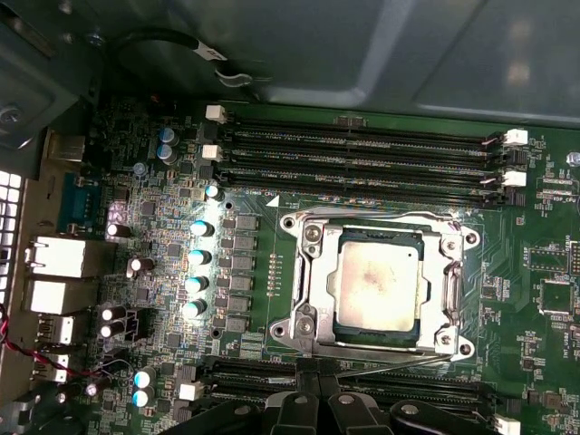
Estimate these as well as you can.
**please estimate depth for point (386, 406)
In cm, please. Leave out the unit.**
17.5

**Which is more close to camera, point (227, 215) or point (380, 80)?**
point (380, 80)

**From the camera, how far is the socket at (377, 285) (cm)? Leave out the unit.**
17.6

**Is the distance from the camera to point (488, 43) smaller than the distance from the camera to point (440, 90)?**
Yep

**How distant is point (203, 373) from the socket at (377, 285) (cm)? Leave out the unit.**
9.3

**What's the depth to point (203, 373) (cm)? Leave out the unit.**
16.8

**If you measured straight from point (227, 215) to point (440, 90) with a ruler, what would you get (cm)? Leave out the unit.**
12.0

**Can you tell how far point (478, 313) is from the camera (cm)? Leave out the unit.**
18.1

